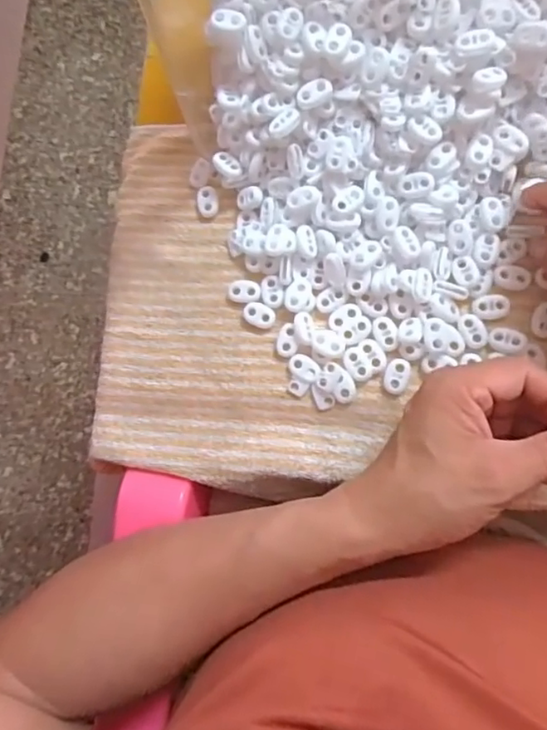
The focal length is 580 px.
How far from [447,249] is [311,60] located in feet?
0.474

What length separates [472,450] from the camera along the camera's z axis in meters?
0.289

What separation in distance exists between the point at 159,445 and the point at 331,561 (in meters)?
0.149

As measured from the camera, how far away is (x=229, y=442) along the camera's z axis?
384mm

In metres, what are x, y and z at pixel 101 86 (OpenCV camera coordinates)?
(-0.316, -0.511, 1.014)

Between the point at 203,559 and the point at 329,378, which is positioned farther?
the point at 329,378

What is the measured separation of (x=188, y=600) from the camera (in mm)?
323

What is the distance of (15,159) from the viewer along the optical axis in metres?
1.017

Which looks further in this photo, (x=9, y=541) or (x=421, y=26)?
(x=9, y=541)

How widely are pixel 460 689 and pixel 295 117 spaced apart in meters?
0.313

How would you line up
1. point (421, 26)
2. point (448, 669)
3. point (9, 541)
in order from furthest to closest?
point (9, 541), point (421, 26), point (448, 669)

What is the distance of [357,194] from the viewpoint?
359 mm

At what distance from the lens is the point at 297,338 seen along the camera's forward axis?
37.8cm

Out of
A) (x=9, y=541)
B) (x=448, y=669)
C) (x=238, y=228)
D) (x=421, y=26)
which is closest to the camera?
(x=448, y=669)

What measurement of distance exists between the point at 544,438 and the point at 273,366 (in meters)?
0.167

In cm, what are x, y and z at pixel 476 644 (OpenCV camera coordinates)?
(9.2, 12.7, 28.0)

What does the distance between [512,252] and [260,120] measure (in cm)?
18.2

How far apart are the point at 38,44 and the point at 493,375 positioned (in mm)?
1097

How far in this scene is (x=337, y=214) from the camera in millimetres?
366

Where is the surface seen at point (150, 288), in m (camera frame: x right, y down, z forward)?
(-0.088, -0.055, 0.405)

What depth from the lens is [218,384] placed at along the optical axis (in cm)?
39.1

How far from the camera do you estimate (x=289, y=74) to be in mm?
343
